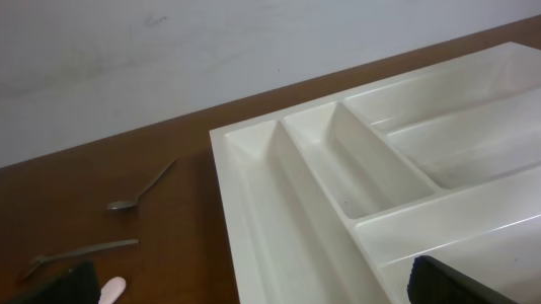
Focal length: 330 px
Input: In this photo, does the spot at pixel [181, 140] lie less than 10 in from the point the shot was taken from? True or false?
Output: false
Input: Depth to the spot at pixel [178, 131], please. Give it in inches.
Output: 22.1 in
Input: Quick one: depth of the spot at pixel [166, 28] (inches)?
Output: 21.1 in
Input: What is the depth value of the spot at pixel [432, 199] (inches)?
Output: 10.5 in
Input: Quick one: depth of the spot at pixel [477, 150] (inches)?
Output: 14.9 in
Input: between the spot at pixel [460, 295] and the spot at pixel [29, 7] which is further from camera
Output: the spot at pixel [29, 7]
